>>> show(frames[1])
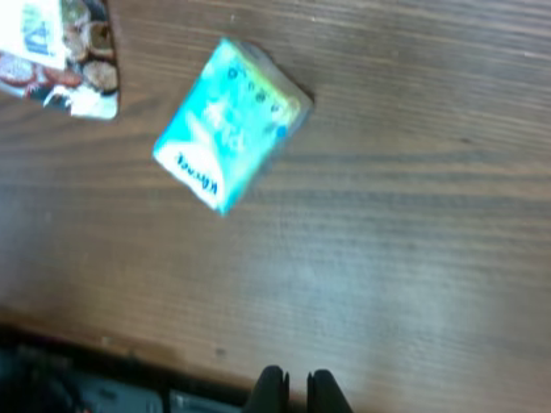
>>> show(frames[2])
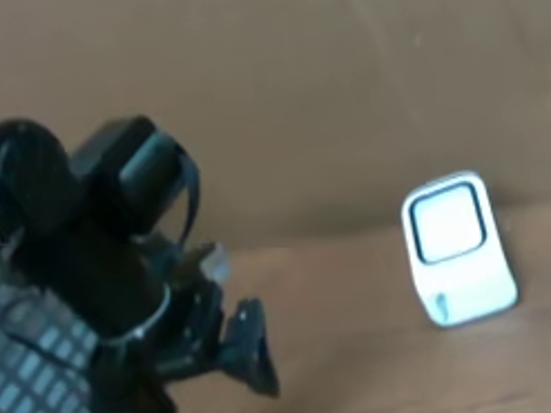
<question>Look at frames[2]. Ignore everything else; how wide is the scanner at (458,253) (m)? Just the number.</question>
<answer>0.088</answer>
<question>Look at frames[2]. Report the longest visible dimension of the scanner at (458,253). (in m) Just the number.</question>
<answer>0.144</answer>
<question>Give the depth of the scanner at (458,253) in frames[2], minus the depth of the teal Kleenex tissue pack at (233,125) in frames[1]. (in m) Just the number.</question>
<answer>0.484</answer>
